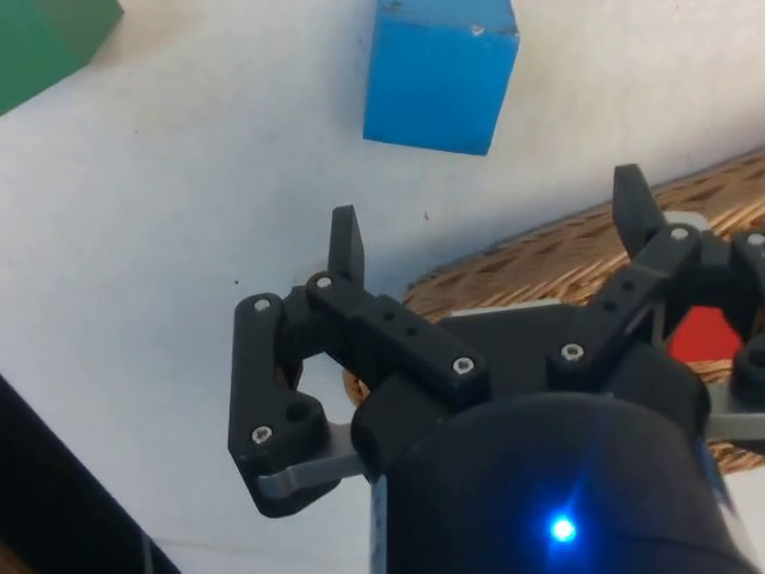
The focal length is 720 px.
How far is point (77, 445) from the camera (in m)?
0.52
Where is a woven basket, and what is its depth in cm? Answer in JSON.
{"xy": [538, 258], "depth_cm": 34.4}
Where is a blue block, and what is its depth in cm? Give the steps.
Pixel: (439, 75)
Edge pixels: (369, 62), (508, 79)
Span in pixels = √((508 - 369)² + (79 - 62)²) = 140 px
True span ≈ 5.0 cm
Depth = focal length × true span / span in pixels = 720 × 5.0 / 140 = 25.7 cm
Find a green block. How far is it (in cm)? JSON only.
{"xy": [48, 43], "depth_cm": 26.0}
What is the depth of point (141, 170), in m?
0.35
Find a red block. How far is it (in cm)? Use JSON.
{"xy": [704, 335], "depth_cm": 32.7}
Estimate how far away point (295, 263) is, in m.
0.39
